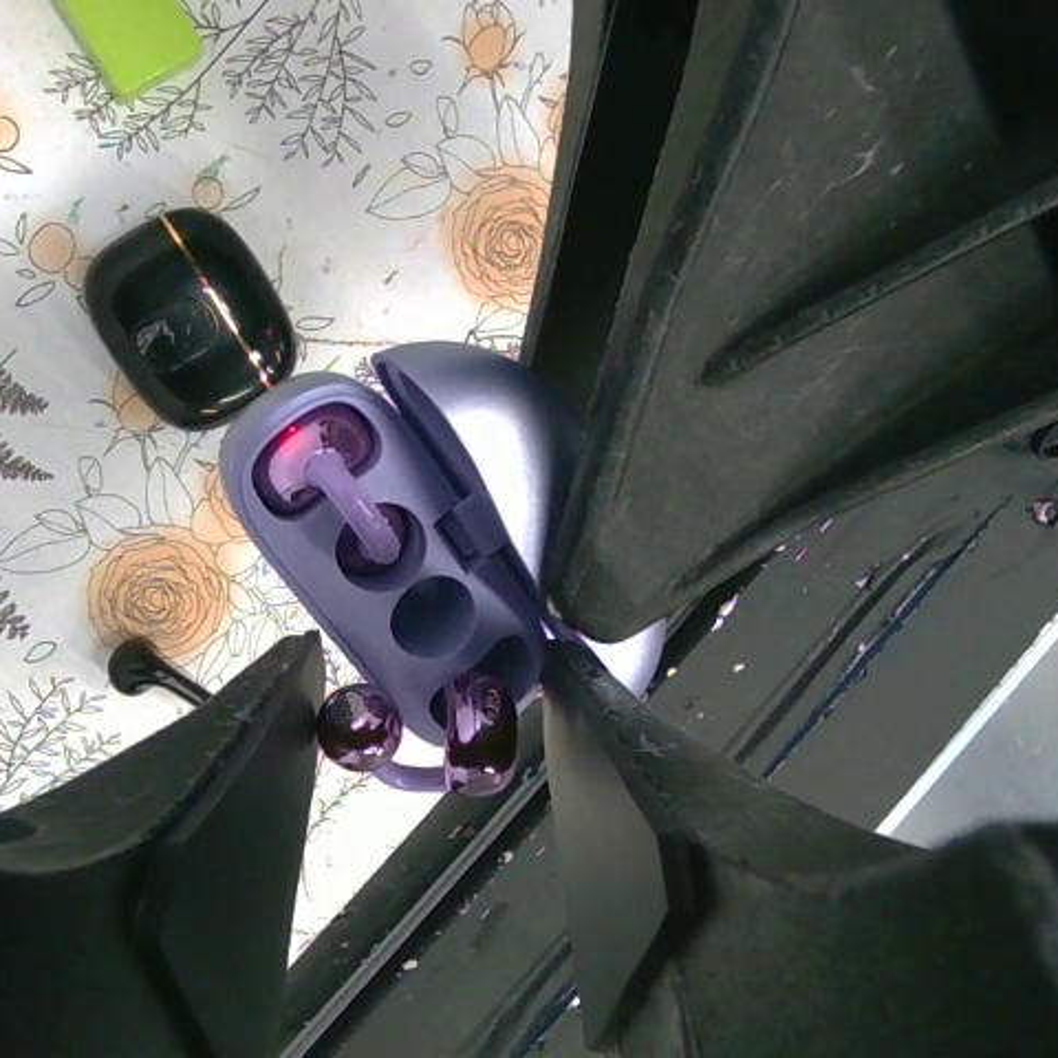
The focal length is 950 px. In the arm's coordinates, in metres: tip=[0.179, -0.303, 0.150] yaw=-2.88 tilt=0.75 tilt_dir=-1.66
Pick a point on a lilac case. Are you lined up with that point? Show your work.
Lilac case: pixel (435, 618)
Where the gripper would land if lowered straight down: (429, 658)
Gap right in the picture ≈ -0.003 m
Gap up in the picture ≈ 0.009 m
Picture right, in the arm's axes = (cos(yaw), sin(yaw)) = (cos(-2.88), sin(-2.88)) = (-0.966, -0.259)
Picture up, in the arm's axes = (-sin(yaw), cos(yaw)) = (0.259, -0.966)
Move = gap right × picture right + gap up × picture up = -0.003 × (-0.966, -0.259) + 0.009 × (0.259, -0.966) = (0.005, -0.008) m
Goal = tip + move = (0.179, -0.303) + (0.005, -0.008) = (0.184, -0.311) m
Distance to move = √(0.005² + (-0.008)²) = 0.009 m
Lined up (within 0.02 m)? 0.009 < 0.02, so yes
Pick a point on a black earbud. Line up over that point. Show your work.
Black earbud: pixel (137, 666)
Where the gripper would land if lowered straight down: (429, 658)
Gap right in the picture ≈ -0.046 m
Gap up in the picture ≈ -0.036 m
Picture right, in the arm's axes = (cos(yaw), sin(yaw)) = (cos(-2.88), sin(-2.88)) = (-0.966, -0.259)
Picture up, in the arm's axes = (-sin(yaw), cos(yaw)) = (0.259, -0.966)
Move = gap right × picture right + gap up × picture up = -0.046 × (-0.966, -0.259) + (-0.036) × (0.259, -0.966) = (0.035, 0.047) m
Goal = tip + move = (0.179, -0.303) + (0.035, 0.047) = (0.214, -0.256) m
Distance to move = √(0.035² + 0.047²) = 0.059 m
Lined up to begin with (within 0.02 m)? 0.059 ≥ 0.02, so no
